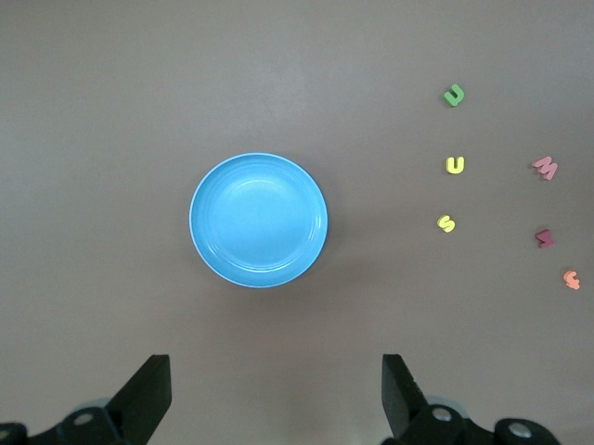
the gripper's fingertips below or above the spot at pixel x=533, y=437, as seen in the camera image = above
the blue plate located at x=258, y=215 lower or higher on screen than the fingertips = higher
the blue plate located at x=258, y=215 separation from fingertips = 38.0 centimetres
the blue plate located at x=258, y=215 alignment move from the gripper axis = 5.2 centimetres left, then 4.6 centimetres up
